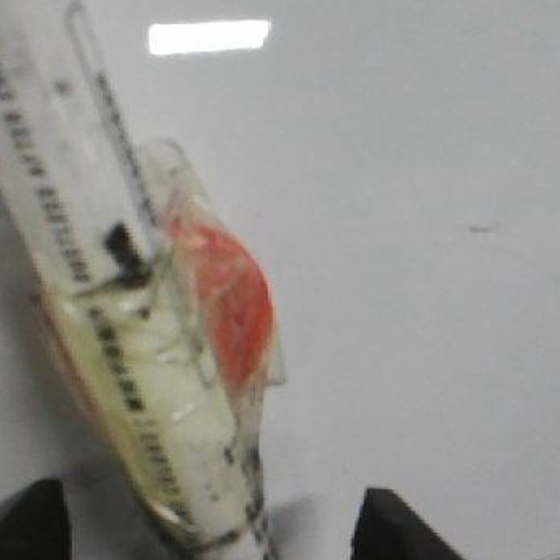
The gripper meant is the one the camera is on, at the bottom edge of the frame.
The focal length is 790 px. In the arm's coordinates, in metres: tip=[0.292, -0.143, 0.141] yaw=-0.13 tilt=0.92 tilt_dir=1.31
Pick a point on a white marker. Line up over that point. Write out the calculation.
White marker: at (166, 413)
Spot straight below the gripper: (210, 541)
Gap right in the image ≈ -0.012 m
Gap up in the image ≈ 0.006 m
Image right, in the arm's axes = (cos(yaw), sin(yaw)) = (cos(-0.13), sin(-0.13)) = (0.992, -0.130)
Image up, in the arm's axes = (-sin(yaw), cos(yaw)) = (0.130, 0.992)
Move = gap right × image right + gap up × image up = -0.012 × (0.992, -0.130) + 0.006 × (0.130, 0.992) = (-0.011, 0.008) m
New position = tip + move = (0.292, -0.143) + (-0.011, 0.008) = (0.281, -0.135) m
Distance to move = √((-0.011)² + 0.008²) = 0.014 m
Lined up before moving (within 0.02 m)? 0.014 < 0.02, so yes
